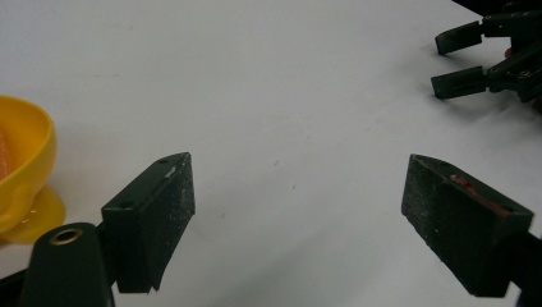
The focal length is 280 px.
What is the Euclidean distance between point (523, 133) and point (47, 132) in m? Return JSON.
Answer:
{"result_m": 0.37}
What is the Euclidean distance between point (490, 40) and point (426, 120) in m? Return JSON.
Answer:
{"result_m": 0.22}
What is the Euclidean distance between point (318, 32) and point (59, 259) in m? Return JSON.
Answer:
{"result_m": 0.32}
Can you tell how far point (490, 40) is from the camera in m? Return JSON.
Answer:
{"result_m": 0.36}
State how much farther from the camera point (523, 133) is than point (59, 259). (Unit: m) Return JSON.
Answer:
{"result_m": 0.21}
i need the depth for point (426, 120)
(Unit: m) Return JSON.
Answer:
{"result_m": 0.25}
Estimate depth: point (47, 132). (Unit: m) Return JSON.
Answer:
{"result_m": 0.13}
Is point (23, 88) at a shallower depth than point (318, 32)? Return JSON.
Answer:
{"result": true}
